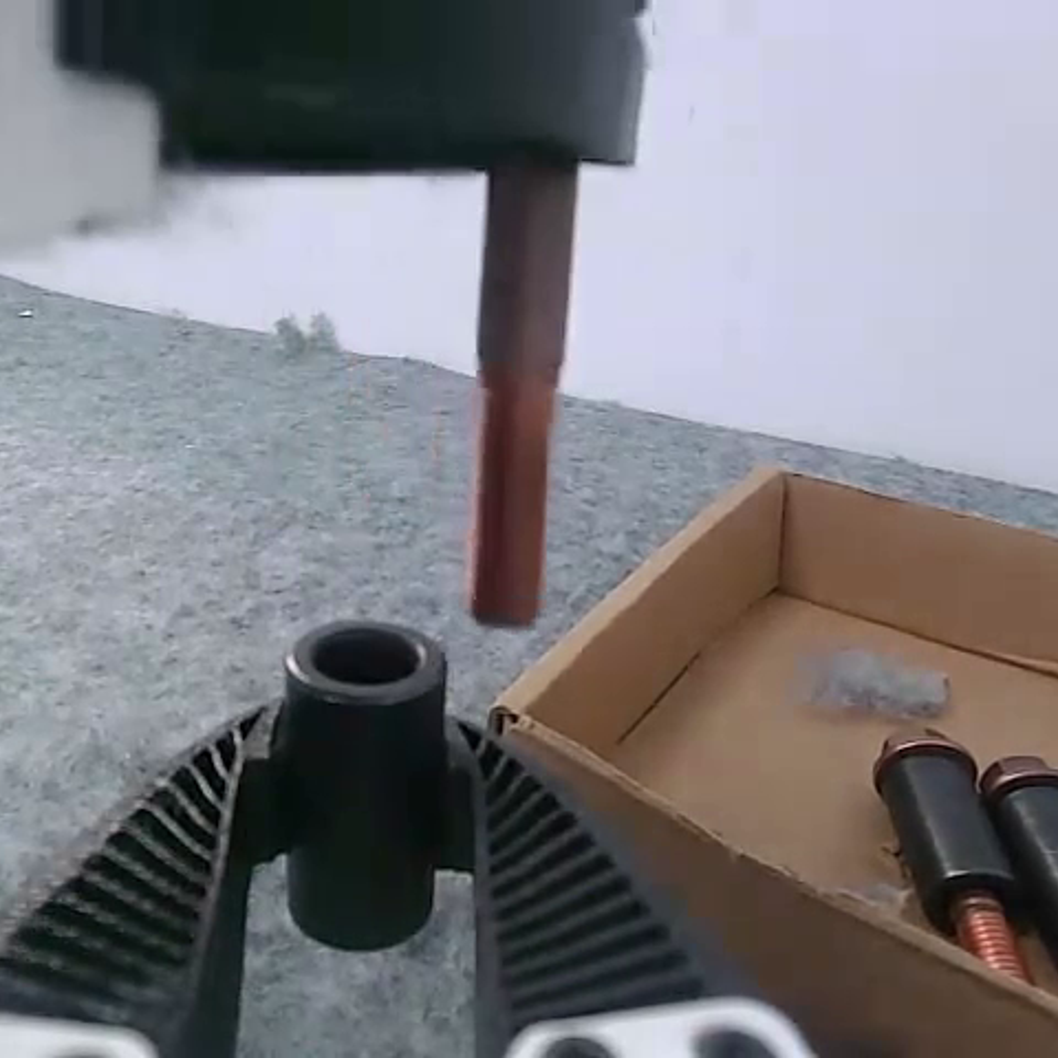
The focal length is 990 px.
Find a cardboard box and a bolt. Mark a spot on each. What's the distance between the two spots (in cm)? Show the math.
Cardboard box: at (666, 706), depth ~ 25.4 cm
Bolt: at (957, 860), depth ~ 19.1 cm
Offset across the image ~ 4.5 cm
Depth offset = 25.4 - 19.1 = 6.3 cm
Distance = sqrt(offset across the image**2 + depth offset**2) = sqrt(4.5**2 + 6.3**2) = 7.7 cm
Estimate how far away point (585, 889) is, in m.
0.09
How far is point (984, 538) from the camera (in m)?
0.27
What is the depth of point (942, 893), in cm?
19.0
